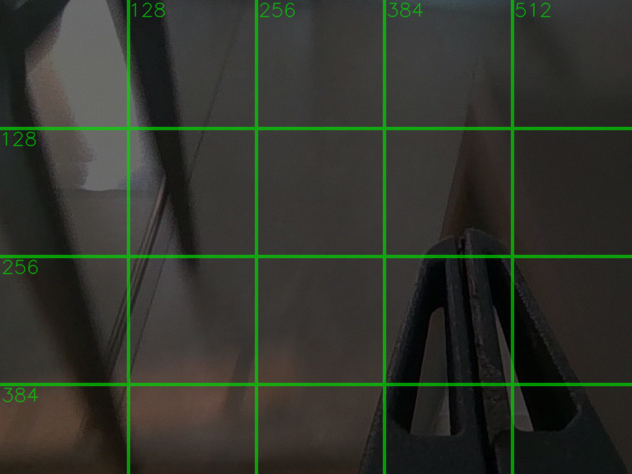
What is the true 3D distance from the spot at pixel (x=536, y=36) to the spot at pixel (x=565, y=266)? 1.96 metres.
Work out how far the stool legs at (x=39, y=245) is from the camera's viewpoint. 0.51 metres.
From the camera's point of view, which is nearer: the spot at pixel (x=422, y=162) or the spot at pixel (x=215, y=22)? The spot at pixel (x=422, y=162).
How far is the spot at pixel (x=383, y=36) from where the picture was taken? 1.94 metres.
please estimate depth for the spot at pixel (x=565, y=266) 0.26 metres.
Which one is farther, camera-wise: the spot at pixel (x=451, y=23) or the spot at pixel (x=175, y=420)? The spot at pixel (x=451, y=23).
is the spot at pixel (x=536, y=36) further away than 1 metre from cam Yes.
